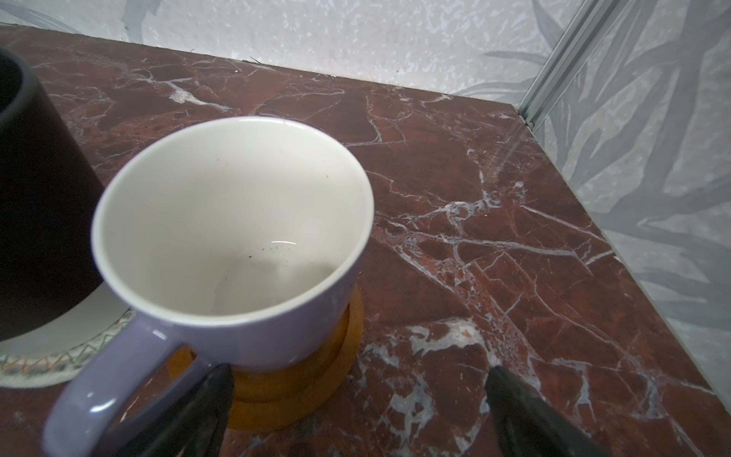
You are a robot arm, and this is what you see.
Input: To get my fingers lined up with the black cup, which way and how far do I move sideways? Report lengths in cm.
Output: Left 10.4 centimeters
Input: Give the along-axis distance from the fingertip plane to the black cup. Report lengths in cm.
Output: Approx. 2.6 centimeters
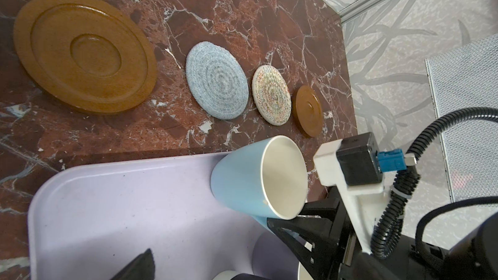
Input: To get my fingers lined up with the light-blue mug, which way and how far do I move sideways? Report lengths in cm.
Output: Right 0.8 centimeters
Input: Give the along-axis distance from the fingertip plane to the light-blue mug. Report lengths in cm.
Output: Approx. 10.5 centimeters
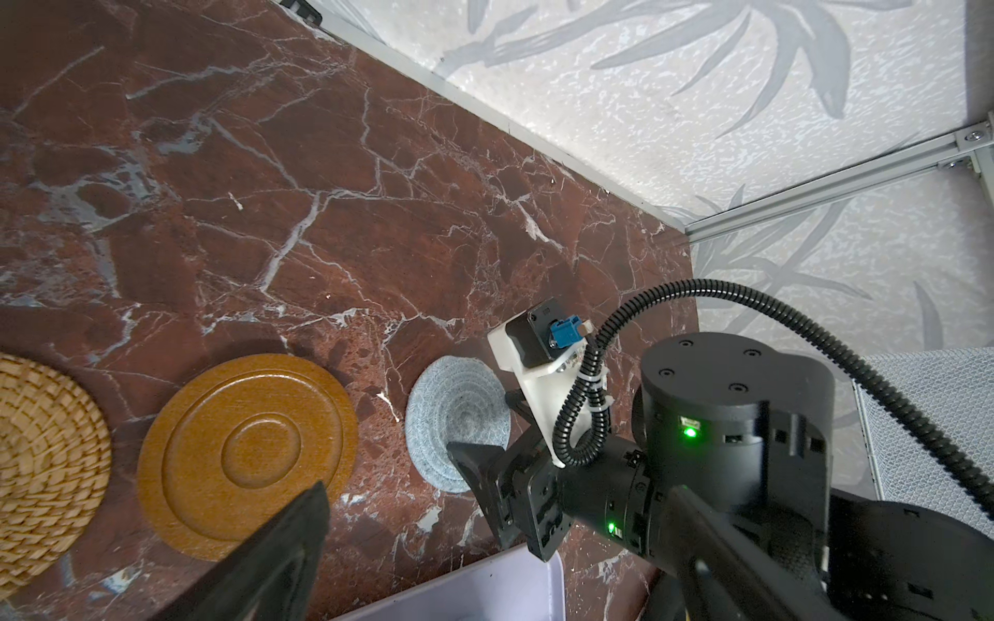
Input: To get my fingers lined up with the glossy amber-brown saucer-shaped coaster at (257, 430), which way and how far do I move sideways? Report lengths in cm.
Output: Left 14.4 centimeters
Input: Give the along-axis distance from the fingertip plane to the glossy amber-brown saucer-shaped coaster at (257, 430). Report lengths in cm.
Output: Approx. 10.1 centimeters
